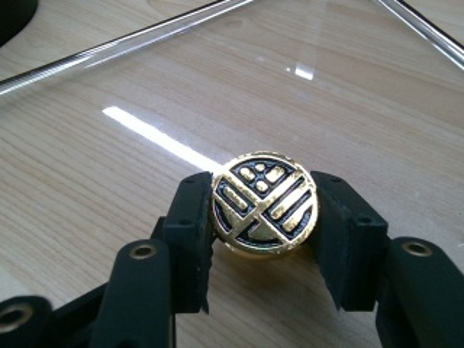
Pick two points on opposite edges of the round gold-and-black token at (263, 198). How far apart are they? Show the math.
Real span ≈ 2.9 cm
Edge pixels: (257, 153), (271, 253)
Apparent span = √((271 - 257)² + (253 - 153)²) = 101 px
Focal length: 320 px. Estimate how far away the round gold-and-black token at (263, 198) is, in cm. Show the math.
Depth = focal length × real span / apparent span = 320 × 2.9 / 101 = 9.2 cm
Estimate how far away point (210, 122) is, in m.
0.145
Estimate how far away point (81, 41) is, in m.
0.182
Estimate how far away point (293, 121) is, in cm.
14.1
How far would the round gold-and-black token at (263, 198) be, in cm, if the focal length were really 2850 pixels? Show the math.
Depth = focal length × real span / apparent span = 2850 × 2.9 / 101 = 81.8 cm
